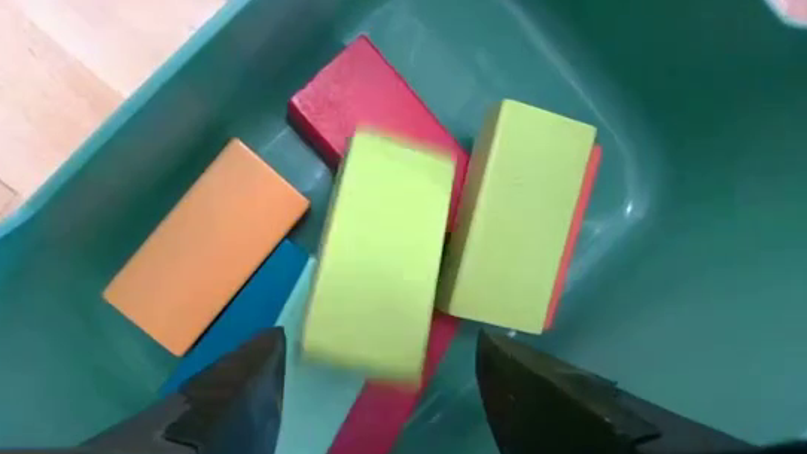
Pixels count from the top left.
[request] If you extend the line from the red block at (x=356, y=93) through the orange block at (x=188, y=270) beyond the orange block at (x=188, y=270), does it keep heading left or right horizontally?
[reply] left
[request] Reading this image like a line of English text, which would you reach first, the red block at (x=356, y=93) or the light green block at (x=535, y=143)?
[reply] the red block
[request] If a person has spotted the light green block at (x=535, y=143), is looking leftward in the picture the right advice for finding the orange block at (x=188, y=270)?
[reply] yes
